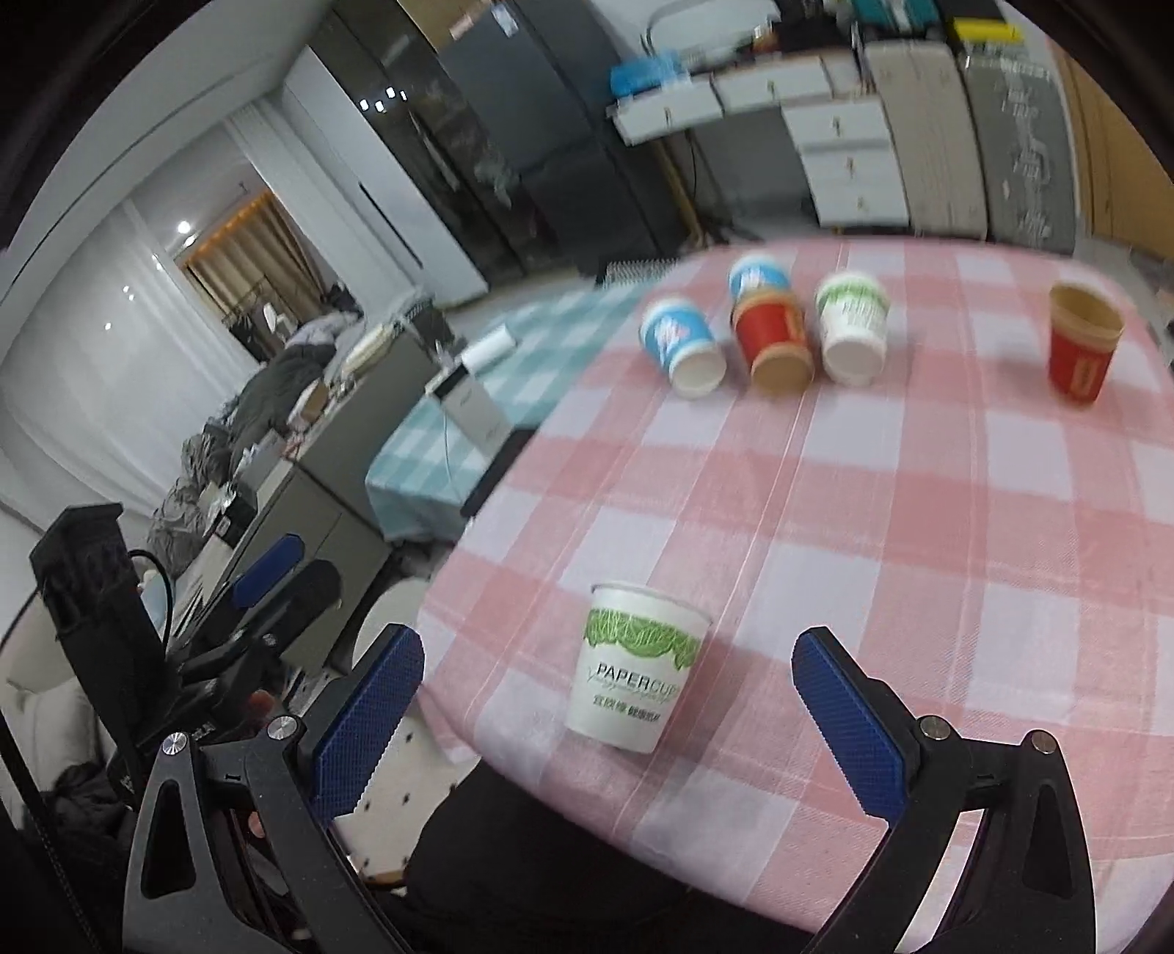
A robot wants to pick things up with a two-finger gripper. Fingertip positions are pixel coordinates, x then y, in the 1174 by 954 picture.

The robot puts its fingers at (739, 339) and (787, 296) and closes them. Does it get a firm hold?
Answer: No

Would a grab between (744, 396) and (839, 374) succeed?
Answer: No

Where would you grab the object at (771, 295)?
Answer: [[726, 339], [812, 324]]

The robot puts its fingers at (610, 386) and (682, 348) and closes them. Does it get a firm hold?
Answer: No

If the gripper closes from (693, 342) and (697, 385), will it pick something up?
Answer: No

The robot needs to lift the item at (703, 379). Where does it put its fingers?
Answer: [[643, 363], [721, 322]]

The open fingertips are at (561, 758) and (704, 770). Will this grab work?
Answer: No

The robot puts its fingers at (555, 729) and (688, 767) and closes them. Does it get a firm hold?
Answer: No

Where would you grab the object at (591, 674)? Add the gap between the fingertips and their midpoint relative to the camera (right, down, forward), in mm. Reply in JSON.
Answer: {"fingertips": [[576, 651], [707, 682]], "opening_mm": 86, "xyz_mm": [17, 89, 243]}

